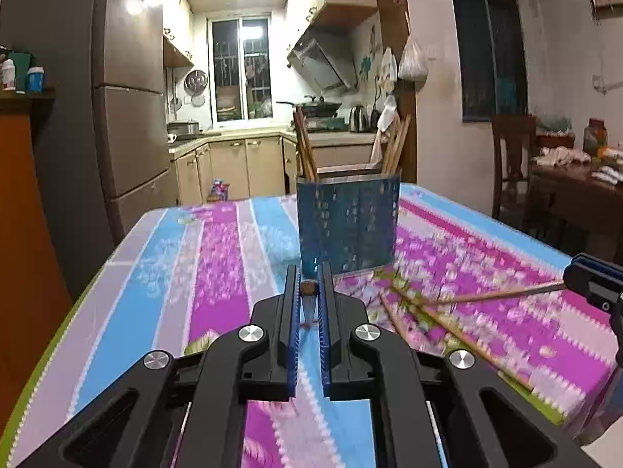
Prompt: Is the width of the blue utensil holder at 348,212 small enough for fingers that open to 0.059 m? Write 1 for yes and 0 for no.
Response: 0

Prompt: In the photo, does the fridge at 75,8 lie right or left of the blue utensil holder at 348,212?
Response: left

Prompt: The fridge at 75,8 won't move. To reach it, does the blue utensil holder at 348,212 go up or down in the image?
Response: up

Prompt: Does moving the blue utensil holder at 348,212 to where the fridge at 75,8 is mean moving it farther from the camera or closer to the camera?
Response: farther

